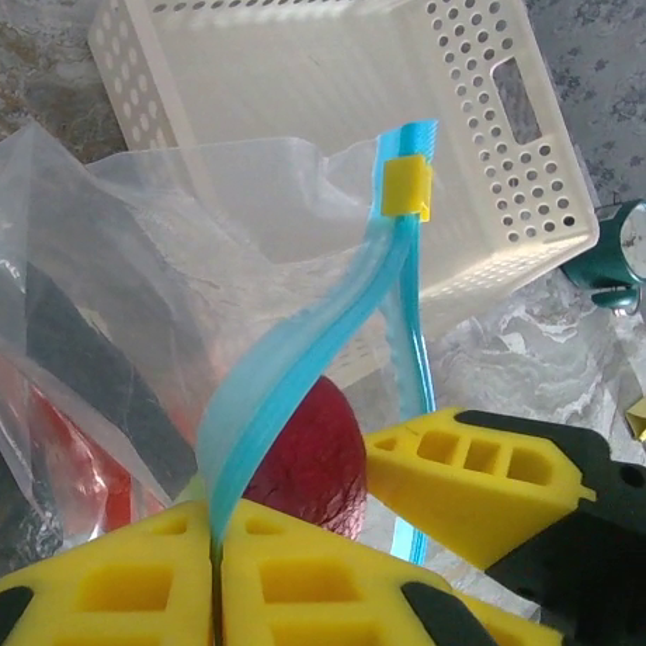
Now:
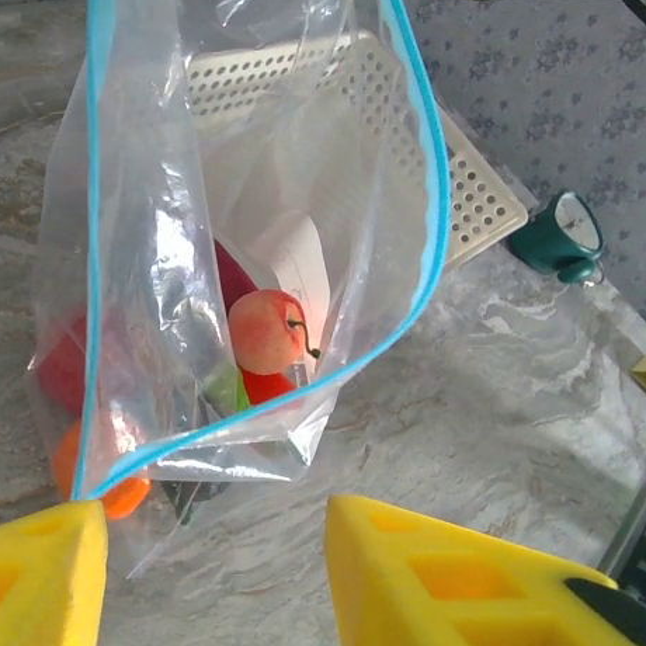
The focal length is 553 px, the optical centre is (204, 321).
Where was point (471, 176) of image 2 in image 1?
[550, 168]
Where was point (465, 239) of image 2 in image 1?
[514, 239]
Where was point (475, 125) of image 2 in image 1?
[558, 81]
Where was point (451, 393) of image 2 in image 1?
hidden
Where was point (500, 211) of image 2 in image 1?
[569, 220]
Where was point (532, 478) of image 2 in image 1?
hidden
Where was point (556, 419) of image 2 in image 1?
hidden
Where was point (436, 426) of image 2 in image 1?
hidden
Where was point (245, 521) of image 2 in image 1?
hidden
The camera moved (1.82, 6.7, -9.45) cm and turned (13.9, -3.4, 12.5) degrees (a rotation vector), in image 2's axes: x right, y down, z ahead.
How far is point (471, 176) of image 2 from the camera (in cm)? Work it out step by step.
Match in image 1: (550, 168)
Lens distortion: small
Without the rotation = (550, 168) rotated by (-13.9, 3.4, -12.5) degrees = (550, 229)
Shift in x = 550 − 471 = 79 px
Pixels from centre = 550 − 204 = 346 px
Depth = (focal length × move right − pixels from centre × move ahead) / shift = (553 × 1.82 − 346 × (-9.45)) / 79 = (1006.46 − (-3269.7)) / 79 = 4276.16 / 79 = 54.1 cm
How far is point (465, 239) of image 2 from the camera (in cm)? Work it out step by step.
Match in image 1: (514, 239)
Lens distortion: small
Without the rotation = (514, 239) rotated by (-13.9, 3.4, -12.5) degrees = (540, 303)
Shift in x = 540 − 465 = 75 px
Pixels from centre = 540 − 204 = 336 px
Depth = (focal length × move right − pixels from centre × move ahead) / shift = (553 × 1.82 − 336 × (-9.45)) / 75 = (1006.46 − (-3175.2)) / 75 = 4181.66 / 75 = 55.8 cm
